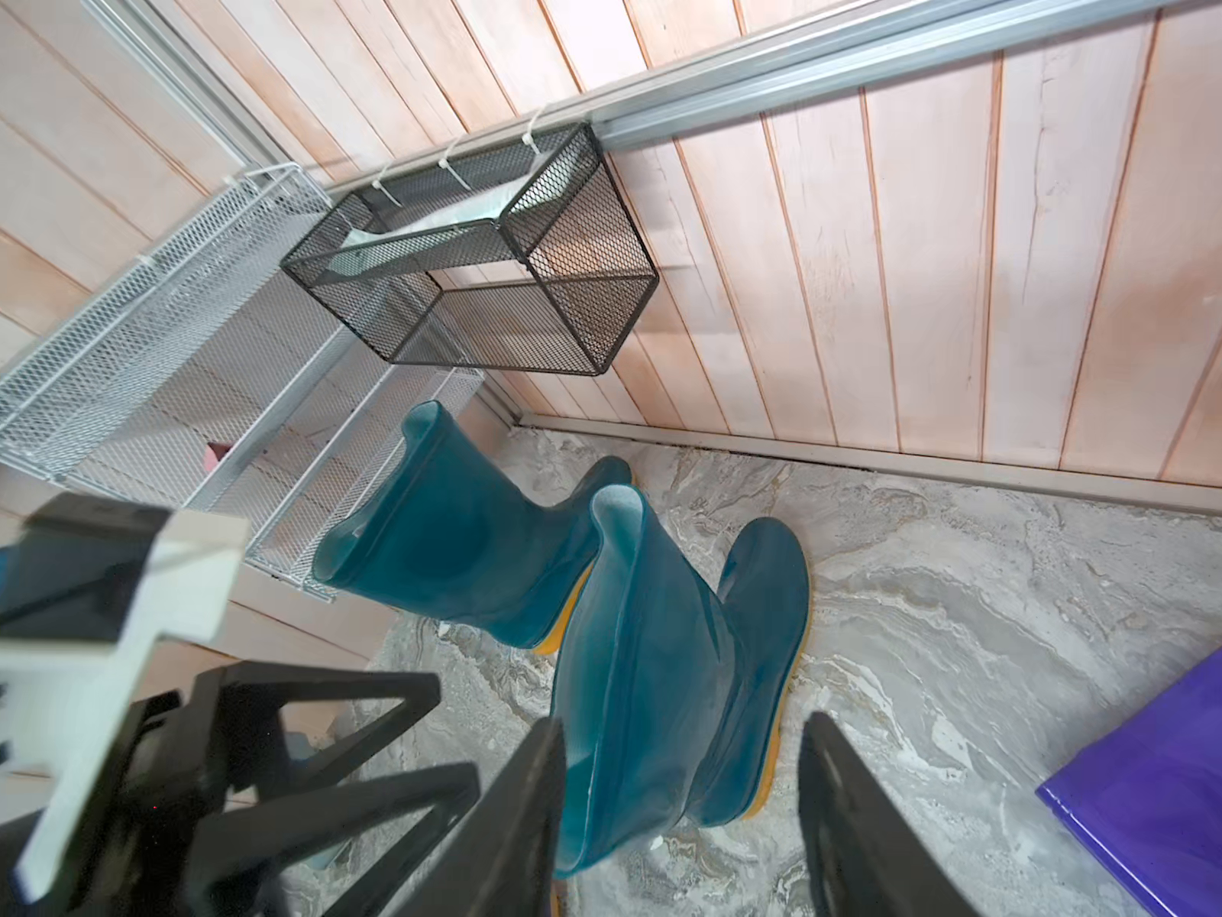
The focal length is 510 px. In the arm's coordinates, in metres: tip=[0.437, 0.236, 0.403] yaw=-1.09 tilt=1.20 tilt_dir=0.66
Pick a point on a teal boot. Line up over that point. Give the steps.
Teal boot: pixel (448, 549)
Spot straight below the gripper: (905, 876)
Gap right in the image ≈ -0.304 m
Gap up in the image ≈ 0.200 m
Image right, in the arm's axes = (cos(yaw), sin(yaw)) = (cos(-1.09), sin(-1.09)) = (0.462, -0.887)
Image up, in the arm's axes = (-sin(yaw), cos(yaw)) = (0.887, 0.462)
Move = gap right × image right + gap up × image up = -0.304 × (0.462, -0.887) + 0.200 × (0.887, 0.462) = (0.037, 0.362) m
Goal = tip + move = (0.437, 0.236) + (0.037, 0.362) = (0.474, 0.598) m
Distance to move = √(0.037² + 0.362²) = 0.364 m
Lined up before the move (within 0.02 m)? 0.364 ≥ 0.02, so no
